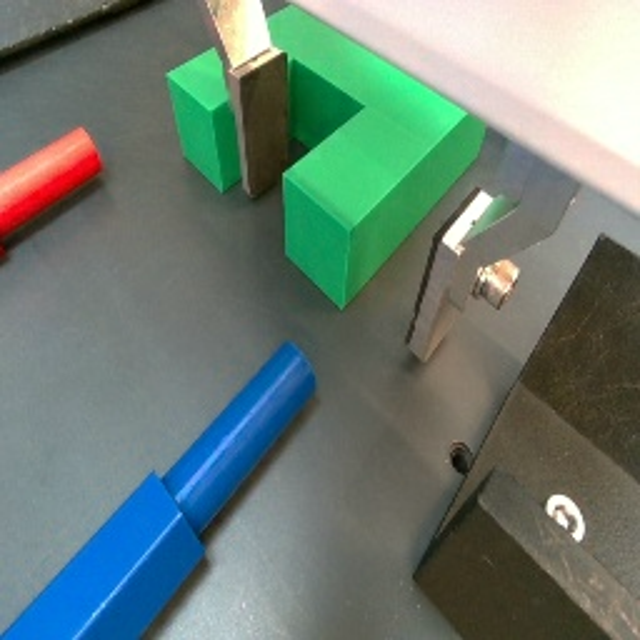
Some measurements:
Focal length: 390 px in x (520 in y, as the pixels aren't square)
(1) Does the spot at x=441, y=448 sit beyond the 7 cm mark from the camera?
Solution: yep
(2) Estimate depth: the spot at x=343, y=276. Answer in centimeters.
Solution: Its depth is about 13.3 cm.
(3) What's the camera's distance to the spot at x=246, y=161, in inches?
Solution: 6.3 in.
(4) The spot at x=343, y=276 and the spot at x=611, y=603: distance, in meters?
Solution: Looks like 0.093 m.
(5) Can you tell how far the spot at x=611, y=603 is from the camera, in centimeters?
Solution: Roughly 5.8 cm from the viewpoint.
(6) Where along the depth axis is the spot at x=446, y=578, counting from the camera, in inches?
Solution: I'd say 3.4 in.
